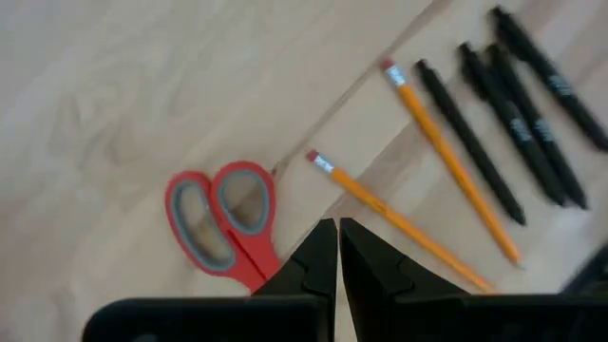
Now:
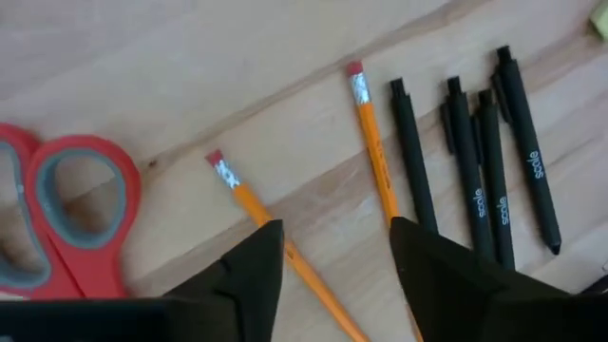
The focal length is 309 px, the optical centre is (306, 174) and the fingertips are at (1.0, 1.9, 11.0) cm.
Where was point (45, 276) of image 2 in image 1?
[233, 259]
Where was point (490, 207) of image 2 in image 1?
[532, 130]
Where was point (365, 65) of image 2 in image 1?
[394, 58]
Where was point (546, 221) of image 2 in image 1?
[589, 128]
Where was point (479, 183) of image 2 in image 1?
[513, 115]
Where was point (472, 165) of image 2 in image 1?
[502, 104]
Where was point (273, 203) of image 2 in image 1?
[359, 176]
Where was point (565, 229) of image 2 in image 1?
out of view
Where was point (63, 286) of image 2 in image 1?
[244, 264]
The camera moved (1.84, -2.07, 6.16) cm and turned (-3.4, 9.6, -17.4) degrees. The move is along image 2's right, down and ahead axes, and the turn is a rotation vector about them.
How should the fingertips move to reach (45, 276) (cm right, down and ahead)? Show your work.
In image 1: (233, 259)
Lens distortion: small
With the camera's turn undone = (233, 259) rotated by (3.4, -9.6, 17.4) degrees = (157, 210)
Shift in x = 157 - 45 = 112 px
Pixels from centre = 157 - 306 = -149 px
Depth = (focal length * move right - pixels from centre * move ahead) / shift = (309 * 1.84 - (-149) * 6.16) / 112 = (568.56 - (-917.84)) / 112 = 1486.4 / 112 = 13.3 cm
Right of the camera ≈ -11.4 cm
Down from the camera ≈ 4.5 cm
Offset = (right, down, depth) - fingertips = (-11.4, 4.5, 13.3) - (1.0, 1.9, 11.0) = (-12.4, 2.6, 2.3) cm
Between the fingers? no
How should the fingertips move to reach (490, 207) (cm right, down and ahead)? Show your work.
In image 1: (532, 130)
Lens distortion: small
With the camera's turn undone = (532, 130) rotated by (3.4, -9.6, 17.4) degrees = (467, 173)
Shift in y = 173 - 207 = -34 px
Pixels from centre = 173 - 174 = -1 px
Depth = (focal length * move down - pixels from centre * move ahead) / shift = (309 * (-2.07) - (-1) * 6.16) / (-34) = (-639.63 - (-6.16)) / (-34) = -633.47 / (-34) = 18.6 cm
Right of the camera = (x - centre x) * depth / focal length = (490 - 306) * 18.6 / 309 = 11.1 cm
Down from the camera = (y - centre y) * depth / focal length = (207 - 174) * 18.6 / 309 = 2.0 cm
Offset = (right, down, depth) - fingertips = (11.1, 2.0, 18.6) - (1.0, 1.9, 11.0) = (10.1, 0.1, 7.6) cm
Between the fingers? no
